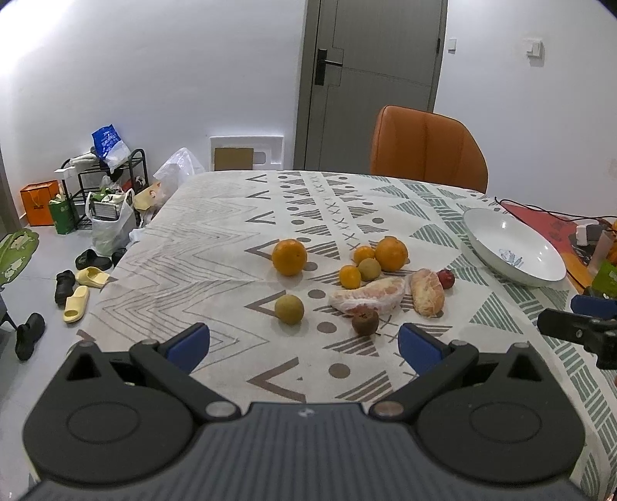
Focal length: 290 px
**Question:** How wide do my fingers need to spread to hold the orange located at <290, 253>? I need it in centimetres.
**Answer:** 3.8

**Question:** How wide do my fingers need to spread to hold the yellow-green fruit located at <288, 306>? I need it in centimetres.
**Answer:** 2.7

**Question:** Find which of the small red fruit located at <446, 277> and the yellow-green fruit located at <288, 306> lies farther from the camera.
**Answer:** small red fruit

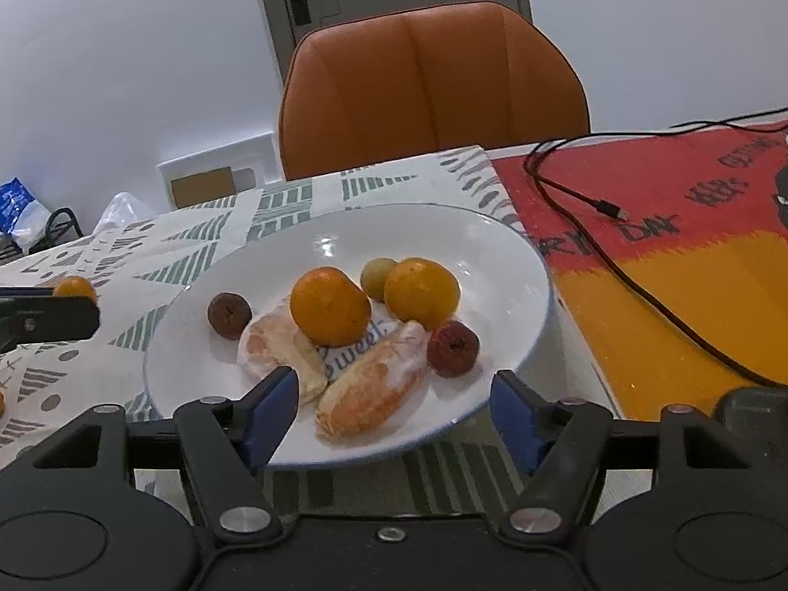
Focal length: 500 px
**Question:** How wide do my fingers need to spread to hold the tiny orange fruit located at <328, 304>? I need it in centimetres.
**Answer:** 4.5

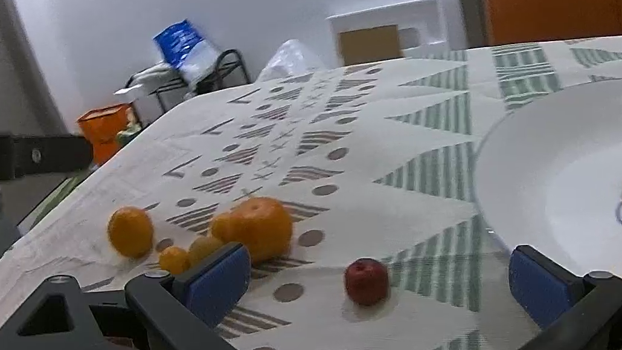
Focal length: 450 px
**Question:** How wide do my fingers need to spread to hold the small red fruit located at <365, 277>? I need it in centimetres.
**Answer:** 2.3

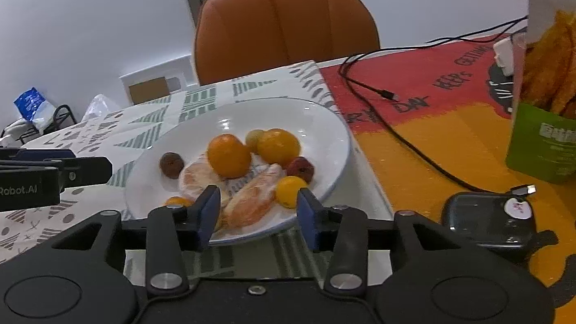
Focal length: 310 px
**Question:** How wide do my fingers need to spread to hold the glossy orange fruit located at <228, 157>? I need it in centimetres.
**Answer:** 4.5

